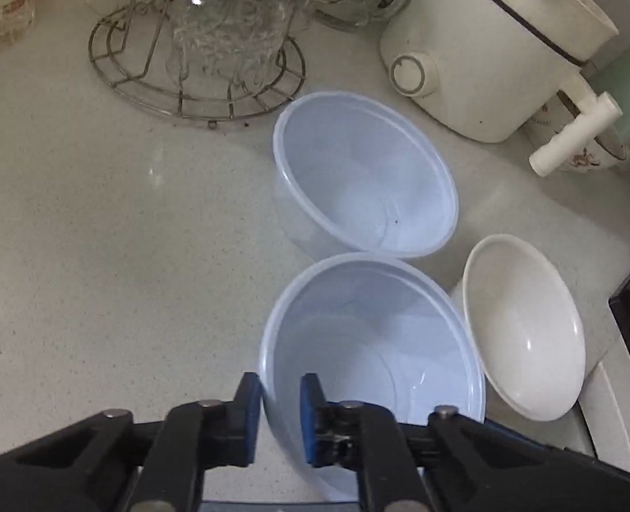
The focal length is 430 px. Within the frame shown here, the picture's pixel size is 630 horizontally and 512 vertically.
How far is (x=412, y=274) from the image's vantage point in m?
0.19

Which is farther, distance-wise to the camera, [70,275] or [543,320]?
[543,320]

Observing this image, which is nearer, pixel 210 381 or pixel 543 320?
pixel 210 381

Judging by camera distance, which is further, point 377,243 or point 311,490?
point 377,243

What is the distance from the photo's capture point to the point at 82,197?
0.681 ft

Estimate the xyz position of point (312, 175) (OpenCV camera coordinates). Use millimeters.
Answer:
(-1, -52, 273)

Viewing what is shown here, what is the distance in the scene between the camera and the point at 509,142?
1.340 ft

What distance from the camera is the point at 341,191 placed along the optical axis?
0.28 metres

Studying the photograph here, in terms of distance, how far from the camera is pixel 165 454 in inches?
2.86

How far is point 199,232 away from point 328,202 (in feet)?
0.28

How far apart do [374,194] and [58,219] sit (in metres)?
0.20

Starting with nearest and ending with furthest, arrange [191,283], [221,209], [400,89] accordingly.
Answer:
[191,283] < [221,209] < [400,89]

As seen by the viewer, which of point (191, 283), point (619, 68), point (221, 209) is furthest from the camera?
point (619, 68)

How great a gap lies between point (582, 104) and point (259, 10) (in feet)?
0.93

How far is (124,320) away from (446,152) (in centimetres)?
28.6

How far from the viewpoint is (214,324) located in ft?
0.68

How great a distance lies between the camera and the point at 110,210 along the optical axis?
21.1 centimetres

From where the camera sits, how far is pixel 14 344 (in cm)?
16.1

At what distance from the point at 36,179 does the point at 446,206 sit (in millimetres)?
237

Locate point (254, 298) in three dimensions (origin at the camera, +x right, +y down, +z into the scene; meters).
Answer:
(-0.031, 0.022, 0.222)

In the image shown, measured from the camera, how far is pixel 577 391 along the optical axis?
0.729 feet

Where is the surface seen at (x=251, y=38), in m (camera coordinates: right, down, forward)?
(-0.032, -0.117, 0.209)

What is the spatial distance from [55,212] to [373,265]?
164 millimetres
